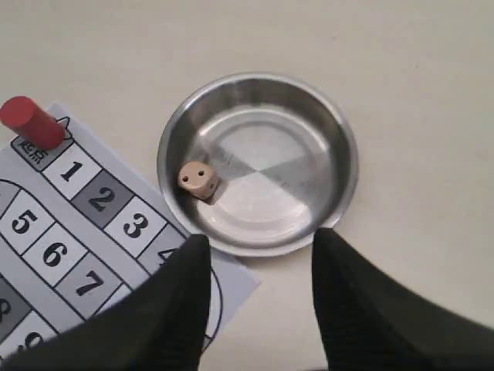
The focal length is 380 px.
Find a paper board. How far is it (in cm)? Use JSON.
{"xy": [69, 232], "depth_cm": 36.5}
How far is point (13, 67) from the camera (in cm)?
43.9
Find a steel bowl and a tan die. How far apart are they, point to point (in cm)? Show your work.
Steel bowl: at (339, 193), depth: about 34.5 cm
Tan die: at (197, 178), depth: about 35.2 cm
Offset across the image: about 13.0 cm
Depth offset = 35.2 - 34.5 = 0.7 cm
Straight-line distance = sqrt(offset across the image^2 + depth offset^2) = sqrt(13.0^2 + 0.7^2) = 13.0 cm
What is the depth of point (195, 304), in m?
0.096
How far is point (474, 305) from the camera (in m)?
0.331
